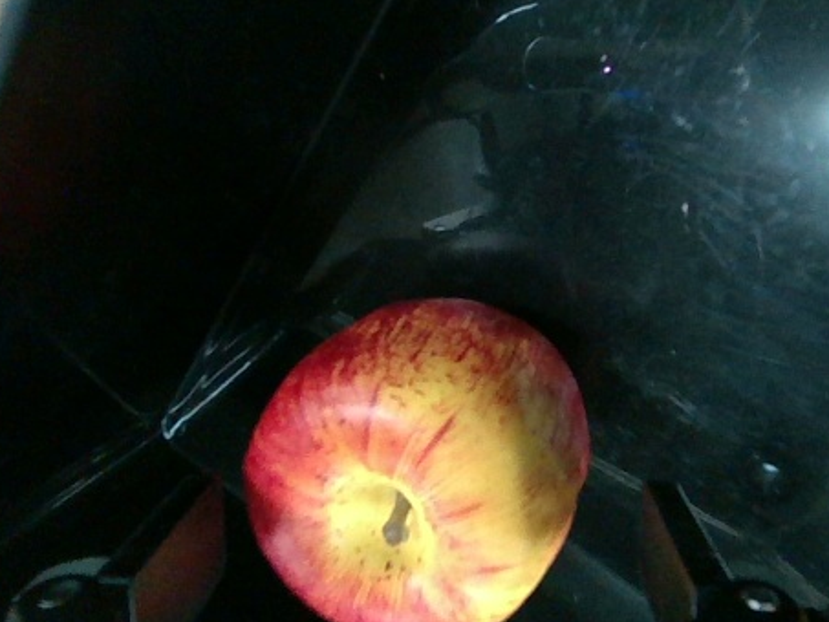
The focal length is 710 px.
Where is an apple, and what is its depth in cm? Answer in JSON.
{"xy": [418, 471], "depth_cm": 13.2}
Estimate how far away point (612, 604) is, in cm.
20.9
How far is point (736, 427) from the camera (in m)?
0.187
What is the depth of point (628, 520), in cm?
20.1
